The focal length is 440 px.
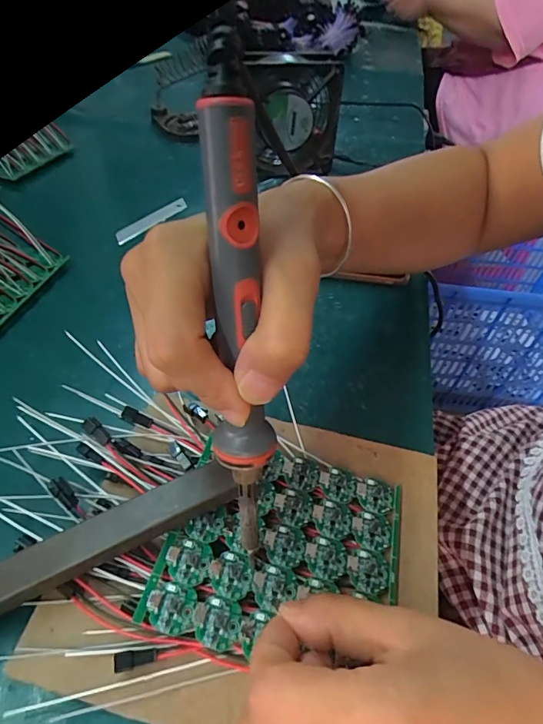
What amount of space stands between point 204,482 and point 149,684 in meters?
0.091

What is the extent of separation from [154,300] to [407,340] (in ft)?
0.855

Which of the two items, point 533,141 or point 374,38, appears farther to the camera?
point 374,38

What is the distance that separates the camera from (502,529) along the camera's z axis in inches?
14.29

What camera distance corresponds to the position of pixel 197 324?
151 mm

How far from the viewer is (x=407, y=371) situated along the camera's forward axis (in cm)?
34.1

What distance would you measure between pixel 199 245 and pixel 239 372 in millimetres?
49

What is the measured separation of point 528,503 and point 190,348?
302 mm

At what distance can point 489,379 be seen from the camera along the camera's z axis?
109.8 centimetres

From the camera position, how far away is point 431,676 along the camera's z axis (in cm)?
14.0

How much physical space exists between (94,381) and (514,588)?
0.332 metres

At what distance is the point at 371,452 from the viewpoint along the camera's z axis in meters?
0.286

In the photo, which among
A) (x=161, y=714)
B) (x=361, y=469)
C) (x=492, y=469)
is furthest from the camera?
(x=492, y=469)

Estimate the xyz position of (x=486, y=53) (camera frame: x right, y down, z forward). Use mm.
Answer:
(453, -651, 927)

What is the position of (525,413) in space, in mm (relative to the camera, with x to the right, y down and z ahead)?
(274, 56, 475)

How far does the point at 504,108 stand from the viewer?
1024 millimetres

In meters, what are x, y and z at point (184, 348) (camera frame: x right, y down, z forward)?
(-0.029, -0.005, 0.148)

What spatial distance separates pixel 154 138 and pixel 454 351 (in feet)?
2.540

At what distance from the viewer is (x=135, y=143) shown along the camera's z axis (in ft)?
1.964

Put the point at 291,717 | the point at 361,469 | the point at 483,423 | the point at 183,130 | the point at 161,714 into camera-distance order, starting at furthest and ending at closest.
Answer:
1. the point at 183,130
2. the point at 483,423
3. the point at 361,469
4. the point at 161,714
5. the point at 291,717

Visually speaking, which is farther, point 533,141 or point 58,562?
point 533,141

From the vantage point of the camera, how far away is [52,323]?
366 millimetres

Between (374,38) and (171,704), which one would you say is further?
(374,38)
